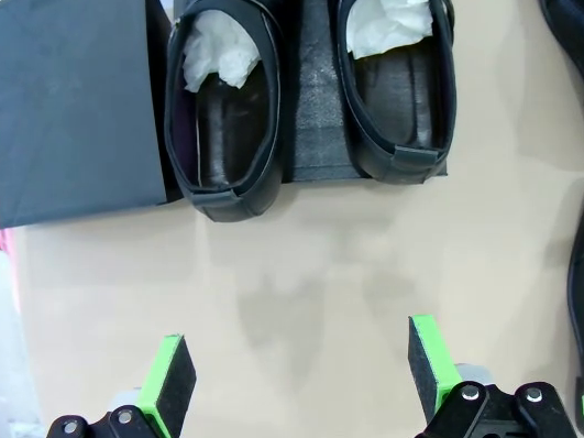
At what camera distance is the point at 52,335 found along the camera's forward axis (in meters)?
0.39

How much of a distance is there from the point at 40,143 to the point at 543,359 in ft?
1.75

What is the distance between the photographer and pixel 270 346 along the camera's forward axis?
361 mm

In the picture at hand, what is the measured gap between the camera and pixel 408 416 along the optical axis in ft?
1.11

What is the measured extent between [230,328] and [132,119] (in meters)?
0.21

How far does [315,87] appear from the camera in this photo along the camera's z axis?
297 mm

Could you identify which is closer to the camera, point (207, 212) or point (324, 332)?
point (207, 212)

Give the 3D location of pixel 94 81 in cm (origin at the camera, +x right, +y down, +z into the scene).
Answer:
(-17.6, -12.2, 31.0)

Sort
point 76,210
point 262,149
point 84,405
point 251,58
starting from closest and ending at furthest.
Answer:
1. point 262,149
2. point 251,58
3. point 76,210
4. point 84,405

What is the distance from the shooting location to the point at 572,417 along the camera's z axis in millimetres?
310

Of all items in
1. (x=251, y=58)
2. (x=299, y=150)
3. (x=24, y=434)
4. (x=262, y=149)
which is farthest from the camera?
(x=24, y=434)

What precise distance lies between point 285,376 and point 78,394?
0.25 metres

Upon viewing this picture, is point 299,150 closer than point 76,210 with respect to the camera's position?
Yes

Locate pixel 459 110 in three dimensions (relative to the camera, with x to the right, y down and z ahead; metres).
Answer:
(0.163, -0.106, 0.358)

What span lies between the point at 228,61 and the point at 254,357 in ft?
0.86

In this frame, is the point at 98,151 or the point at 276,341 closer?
the point at 98,151

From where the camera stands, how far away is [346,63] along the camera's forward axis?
0.703ft

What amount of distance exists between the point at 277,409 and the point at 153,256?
0.636 feet

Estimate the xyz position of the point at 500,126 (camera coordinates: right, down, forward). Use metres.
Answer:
(0.207, -0.092, 0.351)

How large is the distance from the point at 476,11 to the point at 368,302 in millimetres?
331

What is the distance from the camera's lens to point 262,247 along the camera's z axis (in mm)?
370

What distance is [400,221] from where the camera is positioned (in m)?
0.36

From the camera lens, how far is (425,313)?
1.133 feet
